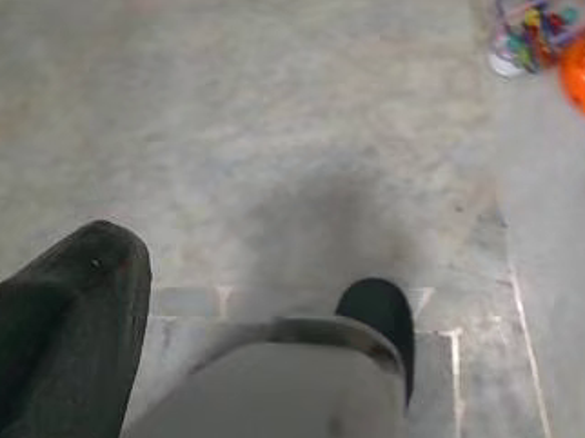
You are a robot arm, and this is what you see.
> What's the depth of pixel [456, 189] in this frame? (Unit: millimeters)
640 millimeters
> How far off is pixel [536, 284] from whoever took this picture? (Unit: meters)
0.62 meters
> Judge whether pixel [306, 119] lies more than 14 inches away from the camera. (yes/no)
yes
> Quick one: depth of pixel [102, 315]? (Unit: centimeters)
8 centimeters
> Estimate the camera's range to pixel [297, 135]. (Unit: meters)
0.67 meters
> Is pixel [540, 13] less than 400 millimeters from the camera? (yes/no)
no
